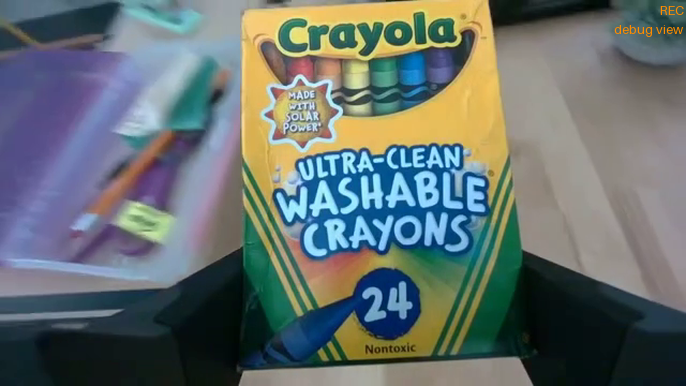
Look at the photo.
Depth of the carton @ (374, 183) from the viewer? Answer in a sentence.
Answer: The carton @ (374, 183) sits about 8.7 cm away.
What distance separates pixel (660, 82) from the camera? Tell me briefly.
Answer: About 39.9 cm from the camera.
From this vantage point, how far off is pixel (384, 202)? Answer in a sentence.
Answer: I'd say 8.6 cm.
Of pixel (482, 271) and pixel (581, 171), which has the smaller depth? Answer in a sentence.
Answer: That's pixel (482, 271).
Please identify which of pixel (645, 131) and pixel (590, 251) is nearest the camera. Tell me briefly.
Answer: Pixel (590, 251), by the look of it.
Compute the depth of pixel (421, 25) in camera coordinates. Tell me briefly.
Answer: Roughly 9.6 cm from the viewpoint.
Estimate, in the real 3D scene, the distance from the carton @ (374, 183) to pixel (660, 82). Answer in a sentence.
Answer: I get 49.3 cm.
